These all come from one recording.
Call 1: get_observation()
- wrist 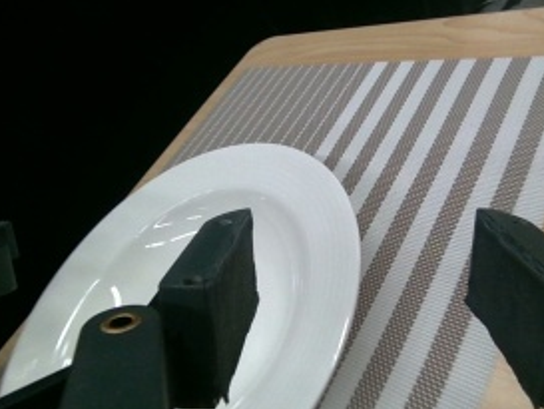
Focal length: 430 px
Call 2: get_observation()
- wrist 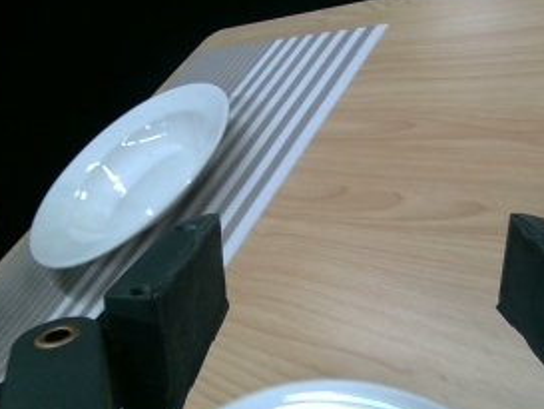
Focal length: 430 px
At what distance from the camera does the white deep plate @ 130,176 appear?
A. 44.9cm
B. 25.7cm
A
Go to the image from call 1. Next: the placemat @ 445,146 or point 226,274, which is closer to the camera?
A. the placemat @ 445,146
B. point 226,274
B
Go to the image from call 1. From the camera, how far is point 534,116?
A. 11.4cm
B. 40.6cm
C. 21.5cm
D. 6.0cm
C
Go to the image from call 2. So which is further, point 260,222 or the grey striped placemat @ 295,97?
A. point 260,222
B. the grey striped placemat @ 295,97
B
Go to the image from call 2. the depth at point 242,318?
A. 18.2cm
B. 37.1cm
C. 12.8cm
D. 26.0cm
D
